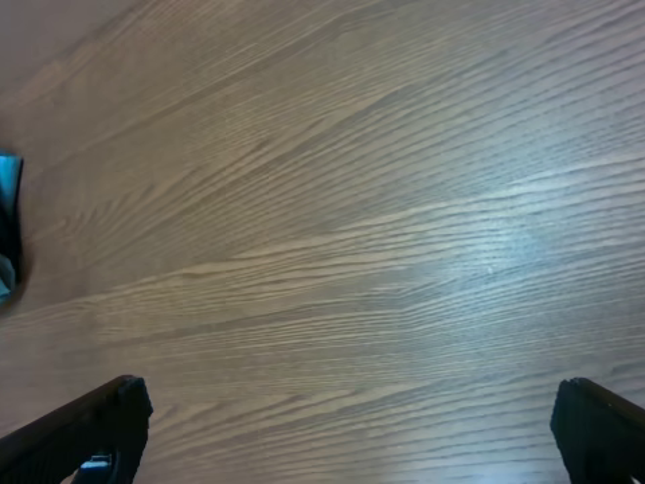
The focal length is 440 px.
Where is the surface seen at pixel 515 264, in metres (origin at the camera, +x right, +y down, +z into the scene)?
(0.169, 0.020, 0.372)

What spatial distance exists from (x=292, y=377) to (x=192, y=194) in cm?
25.5

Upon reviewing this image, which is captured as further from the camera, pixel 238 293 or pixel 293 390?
pixel 238 293

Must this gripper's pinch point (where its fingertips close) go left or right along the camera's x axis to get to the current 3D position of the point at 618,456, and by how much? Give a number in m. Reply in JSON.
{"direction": "right", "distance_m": 0.046}

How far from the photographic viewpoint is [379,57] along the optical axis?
0.440 meters

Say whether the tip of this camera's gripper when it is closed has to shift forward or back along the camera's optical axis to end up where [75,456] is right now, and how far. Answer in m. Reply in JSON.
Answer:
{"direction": "back", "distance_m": 0.021}

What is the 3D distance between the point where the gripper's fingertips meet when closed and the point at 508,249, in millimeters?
323

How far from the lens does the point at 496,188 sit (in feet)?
1.252

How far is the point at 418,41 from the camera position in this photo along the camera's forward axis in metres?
0.421

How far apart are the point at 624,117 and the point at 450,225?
6.48 inches

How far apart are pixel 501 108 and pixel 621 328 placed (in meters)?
0.211

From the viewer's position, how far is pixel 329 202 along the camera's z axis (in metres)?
0.462

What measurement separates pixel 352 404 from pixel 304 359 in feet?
0.227

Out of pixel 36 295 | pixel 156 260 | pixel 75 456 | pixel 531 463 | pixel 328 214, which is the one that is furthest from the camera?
pixel 36 295

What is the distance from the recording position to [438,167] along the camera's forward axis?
0.407m

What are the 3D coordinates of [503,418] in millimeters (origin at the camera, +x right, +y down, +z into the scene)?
(159, 155, 372)

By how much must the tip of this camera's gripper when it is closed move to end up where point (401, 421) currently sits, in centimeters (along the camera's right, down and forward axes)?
(7.0, 13.9, 32.2)

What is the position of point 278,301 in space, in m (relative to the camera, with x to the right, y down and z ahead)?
(-0.047, 0.066, 0.487)

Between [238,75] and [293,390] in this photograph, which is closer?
[293,390]

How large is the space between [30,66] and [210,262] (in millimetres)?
499

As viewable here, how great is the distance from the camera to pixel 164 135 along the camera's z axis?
1.906 ft

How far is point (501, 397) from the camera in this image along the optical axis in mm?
373

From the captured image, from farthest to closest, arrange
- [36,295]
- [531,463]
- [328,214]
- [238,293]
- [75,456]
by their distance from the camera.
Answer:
1. [36,295]
2. [238,293]
3. [328,214]
4. [531,463]
5. [75,456]

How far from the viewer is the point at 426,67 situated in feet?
1.367

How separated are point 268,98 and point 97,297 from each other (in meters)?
0.374

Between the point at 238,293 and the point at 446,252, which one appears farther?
the point at 238,293

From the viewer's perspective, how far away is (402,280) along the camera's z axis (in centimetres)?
42.0
